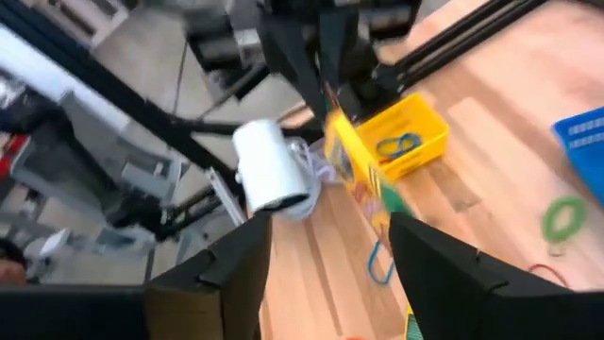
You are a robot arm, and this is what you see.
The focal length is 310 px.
[request] Would the gripper still be short of the blue basket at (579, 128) after advancing 100 millimeters in the direction it points? True or false?
[reply] true
[request] How distant is the white cylinder from the gripper fingertips? (in millimeters) Roughly is fine. Just the number.
[reply] 401
[request] Is the gripper currently to the right of the blue basket, so that it must move left? True or false?
[reply] false
